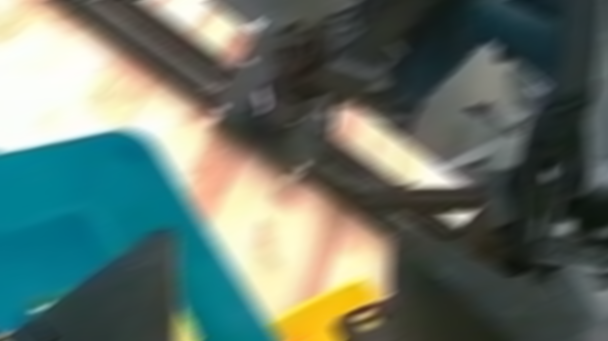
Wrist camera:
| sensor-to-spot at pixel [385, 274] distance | 80.4 cm |
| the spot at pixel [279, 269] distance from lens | 71.6 cm |
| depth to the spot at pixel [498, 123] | 283.5 cm |
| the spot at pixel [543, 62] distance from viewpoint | 226.4 cm |
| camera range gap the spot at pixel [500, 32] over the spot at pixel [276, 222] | 150.5 cm |
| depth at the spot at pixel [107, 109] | 71.0 cm |
